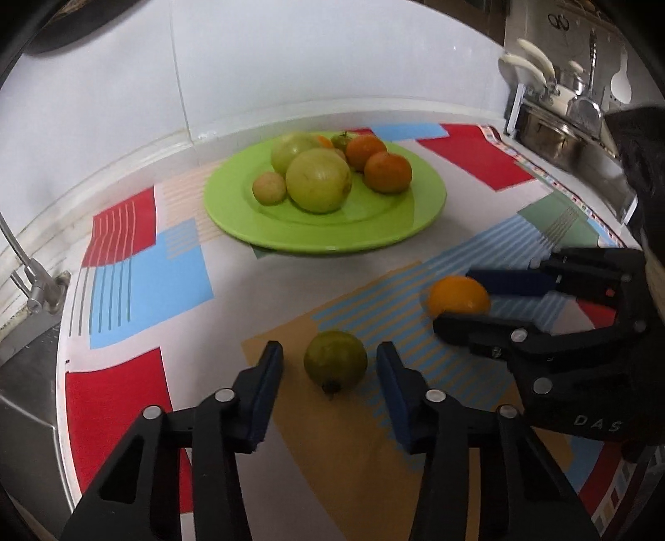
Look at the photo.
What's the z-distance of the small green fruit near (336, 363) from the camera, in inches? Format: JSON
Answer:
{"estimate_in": 4.0}
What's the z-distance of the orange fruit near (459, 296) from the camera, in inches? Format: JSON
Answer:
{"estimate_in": 4.6}
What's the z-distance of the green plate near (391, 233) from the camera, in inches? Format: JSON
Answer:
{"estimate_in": 6.4}
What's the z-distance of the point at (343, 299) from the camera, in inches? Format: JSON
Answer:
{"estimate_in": 5.9}
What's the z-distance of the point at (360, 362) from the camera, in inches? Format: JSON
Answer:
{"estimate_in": 4.2}
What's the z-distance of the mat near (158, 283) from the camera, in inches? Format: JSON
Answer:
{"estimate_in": 6.1}
